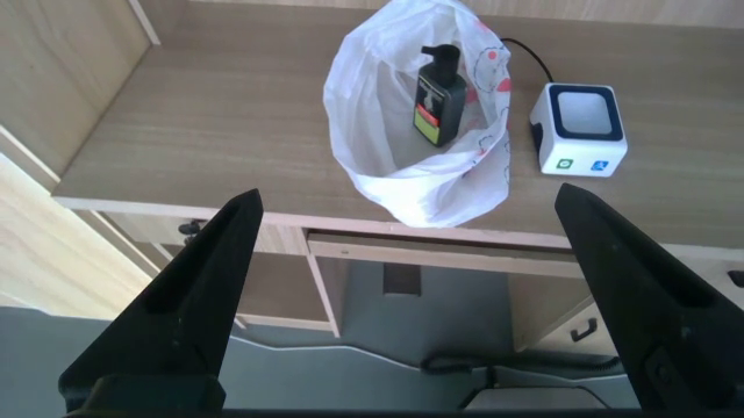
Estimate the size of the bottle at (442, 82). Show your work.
Actual size ≈ 12.5 cm
Opposite edges: (434, 145), (447, 45)
Size in the image = √((447 − 434)² + (145 − 45)²) = 101 px
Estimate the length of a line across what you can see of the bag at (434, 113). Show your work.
Actual size ≈ 21.0 cm
Opposite edges: (328, 113), (507, 113)
Size in the image = 507 − 328 = 179 px
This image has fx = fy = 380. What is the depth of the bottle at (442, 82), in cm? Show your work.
Depth = focal length × actual size / size in the image = 380 × 12.5 / 101 = 47.0 cm
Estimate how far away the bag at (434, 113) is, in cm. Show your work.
Depth = focal length × actual size / size in the image = 380 × 21.0 / 179 = 44.6 cm
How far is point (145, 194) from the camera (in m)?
0.464
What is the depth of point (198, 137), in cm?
51.6
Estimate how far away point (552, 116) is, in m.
0.463
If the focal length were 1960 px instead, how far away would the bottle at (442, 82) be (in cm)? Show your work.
Depth = focal length × actual size / size in the image = 1960 × 12.5 / 101 = 242.6 cm
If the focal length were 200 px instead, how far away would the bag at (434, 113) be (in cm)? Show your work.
Depth = focal length × actual size / size in the image = 200 × 21.0 / 179 = 23.5 cm
